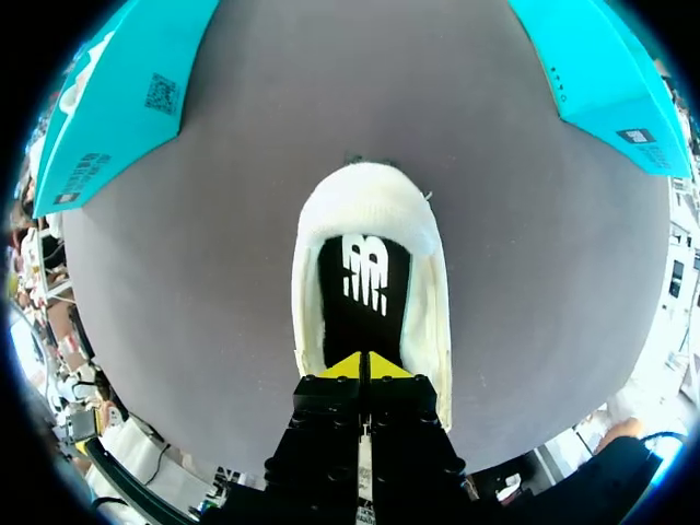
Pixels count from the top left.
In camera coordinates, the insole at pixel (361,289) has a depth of 14.7 centimeters.
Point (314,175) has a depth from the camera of 16.8 centimeters.
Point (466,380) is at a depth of 22.4 centimeters.
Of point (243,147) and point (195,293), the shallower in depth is point (243,147).
